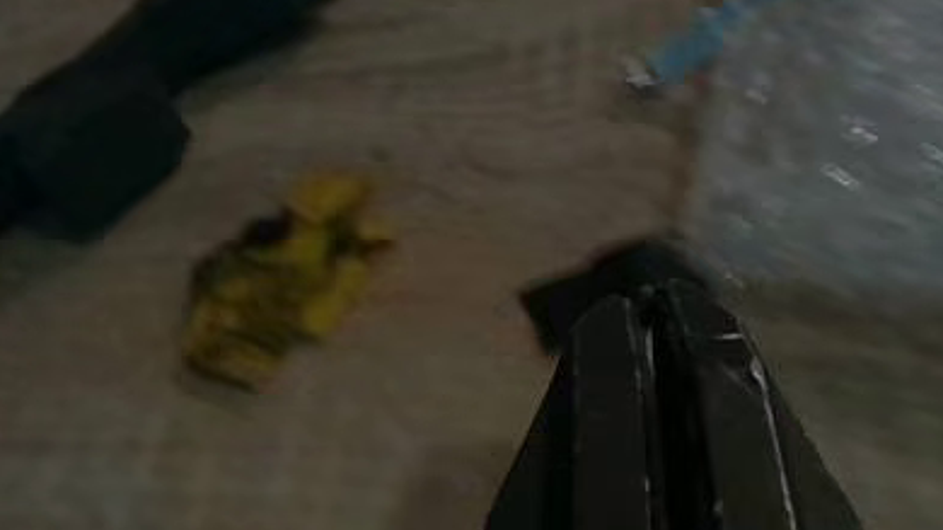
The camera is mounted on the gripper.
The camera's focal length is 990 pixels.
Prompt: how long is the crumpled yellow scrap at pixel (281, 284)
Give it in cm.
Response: Roughly 4.5 centimeters.

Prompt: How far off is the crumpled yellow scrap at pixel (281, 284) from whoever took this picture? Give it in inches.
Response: Roughly 7.0 inches.

